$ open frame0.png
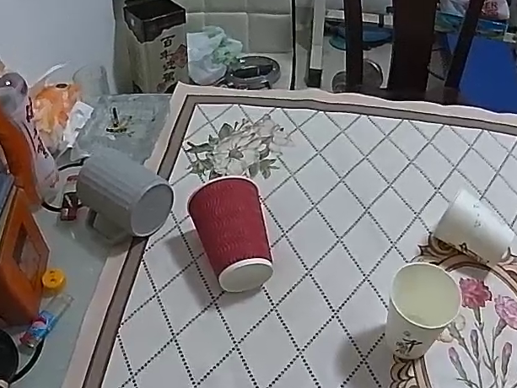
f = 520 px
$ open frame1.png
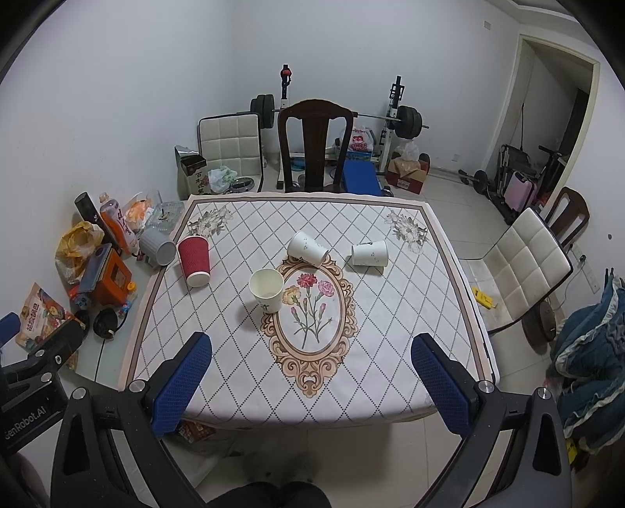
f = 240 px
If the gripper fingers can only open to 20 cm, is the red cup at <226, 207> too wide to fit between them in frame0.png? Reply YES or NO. NO
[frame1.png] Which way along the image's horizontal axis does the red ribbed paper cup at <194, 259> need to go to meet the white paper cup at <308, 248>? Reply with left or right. Right
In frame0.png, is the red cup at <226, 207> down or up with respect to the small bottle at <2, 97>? Down
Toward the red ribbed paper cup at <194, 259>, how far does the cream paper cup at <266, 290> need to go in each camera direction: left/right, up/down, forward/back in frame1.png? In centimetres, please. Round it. Left: 20 cm, up: 7 cm and forward: 5 cm
